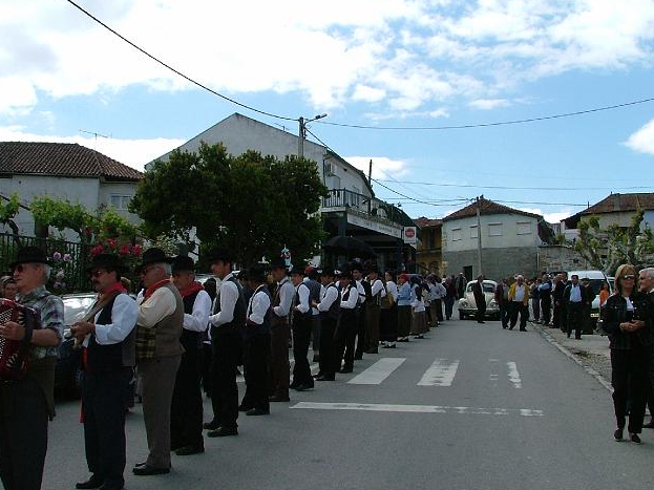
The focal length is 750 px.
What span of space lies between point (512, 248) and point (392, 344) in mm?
48665

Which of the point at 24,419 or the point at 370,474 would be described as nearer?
the point at 24,419

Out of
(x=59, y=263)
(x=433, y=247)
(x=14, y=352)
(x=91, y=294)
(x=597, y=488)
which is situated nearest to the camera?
(x=14, y=352)

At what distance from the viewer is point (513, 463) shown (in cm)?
685

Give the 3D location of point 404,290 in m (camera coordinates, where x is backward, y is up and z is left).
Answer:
(-19.70, -1.19, -2.05)

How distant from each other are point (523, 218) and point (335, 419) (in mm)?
58755

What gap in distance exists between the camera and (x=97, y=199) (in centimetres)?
4759

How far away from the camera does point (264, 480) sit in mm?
6255

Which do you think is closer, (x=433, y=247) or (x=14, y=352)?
(x=14, y=352)

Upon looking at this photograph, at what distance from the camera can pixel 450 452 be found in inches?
286

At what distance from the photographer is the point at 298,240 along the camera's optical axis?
1085 inches

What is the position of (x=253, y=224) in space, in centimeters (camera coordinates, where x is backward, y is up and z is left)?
(-2664, 74, 260)

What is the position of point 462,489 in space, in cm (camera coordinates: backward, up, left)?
(-598, -196, -108)

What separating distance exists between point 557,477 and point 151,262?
390 centimetres

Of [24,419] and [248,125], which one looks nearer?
[24,419]

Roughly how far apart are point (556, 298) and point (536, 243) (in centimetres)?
4176

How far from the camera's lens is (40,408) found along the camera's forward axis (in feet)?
16.6

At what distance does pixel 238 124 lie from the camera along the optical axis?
46400 millimetres

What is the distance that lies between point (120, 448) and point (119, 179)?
4456 cm

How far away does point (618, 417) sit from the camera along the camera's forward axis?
7.90 m

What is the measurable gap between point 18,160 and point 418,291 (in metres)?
35.7

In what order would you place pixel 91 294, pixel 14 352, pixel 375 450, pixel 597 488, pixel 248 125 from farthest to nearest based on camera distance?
pixel 248 125
pixel 91 294
pixel 375 450
pixel 597 488
pixel 14 352

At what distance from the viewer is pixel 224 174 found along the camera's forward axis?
84.0ft
